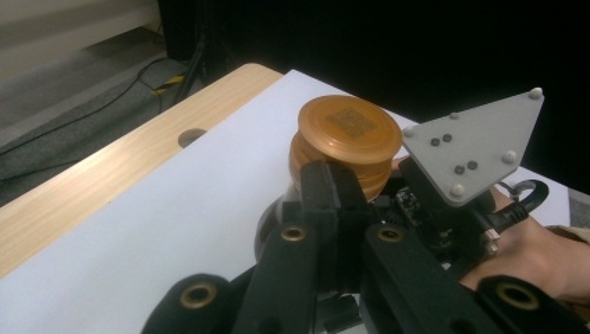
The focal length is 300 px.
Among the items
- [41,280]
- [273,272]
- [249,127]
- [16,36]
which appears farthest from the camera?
[16,36]

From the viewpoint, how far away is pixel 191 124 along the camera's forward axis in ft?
1.591

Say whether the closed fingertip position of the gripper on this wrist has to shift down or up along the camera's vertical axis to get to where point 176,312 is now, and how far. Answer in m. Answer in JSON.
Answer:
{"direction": "down", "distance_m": 0.020}

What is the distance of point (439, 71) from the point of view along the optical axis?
893 millimetres

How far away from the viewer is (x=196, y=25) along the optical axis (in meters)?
1.394

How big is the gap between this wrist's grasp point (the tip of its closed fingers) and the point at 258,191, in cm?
27.7

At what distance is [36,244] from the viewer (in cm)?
32.6

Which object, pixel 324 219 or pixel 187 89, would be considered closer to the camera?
pixel 324 219

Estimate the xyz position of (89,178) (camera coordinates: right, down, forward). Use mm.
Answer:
(-267, 16, 391)

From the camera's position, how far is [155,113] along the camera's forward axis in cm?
150.4

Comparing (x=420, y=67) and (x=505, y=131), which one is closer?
(x=505, y=131)

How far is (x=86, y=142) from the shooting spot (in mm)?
1321

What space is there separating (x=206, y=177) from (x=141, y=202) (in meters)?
0.081

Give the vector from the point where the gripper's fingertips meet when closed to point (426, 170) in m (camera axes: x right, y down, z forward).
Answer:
(0.054, -0.005, 0.033)

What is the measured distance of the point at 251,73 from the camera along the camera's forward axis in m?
0.609

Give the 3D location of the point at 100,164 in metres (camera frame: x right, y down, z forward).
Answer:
(-0.263, -0.002, 0.408)

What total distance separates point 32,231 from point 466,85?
1.017m

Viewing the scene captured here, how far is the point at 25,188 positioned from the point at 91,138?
31.6cm

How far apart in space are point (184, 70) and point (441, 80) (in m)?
1.438

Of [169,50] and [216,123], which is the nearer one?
[216,123]

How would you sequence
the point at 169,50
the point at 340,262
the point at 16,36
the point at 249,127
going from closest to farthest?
the point at 340,262 < the point at 249,127 < the point at 16,36 < the point at 169,50

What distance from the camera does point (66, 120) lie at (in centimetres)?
139.3

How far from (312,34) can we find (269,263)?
1104 millimetres

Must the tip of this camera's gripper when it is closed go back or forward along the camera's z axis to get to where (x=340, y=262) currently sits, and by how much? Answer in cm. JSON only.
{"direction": "back", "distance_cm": 3.1}

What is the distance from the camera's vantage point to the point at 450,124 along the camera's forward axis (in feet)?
0.518

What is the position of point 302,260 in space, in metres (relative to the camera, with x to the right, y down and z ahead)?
(0.002, 0.020, 0.064)

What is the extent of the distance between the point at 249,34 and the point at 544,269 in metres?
1.320
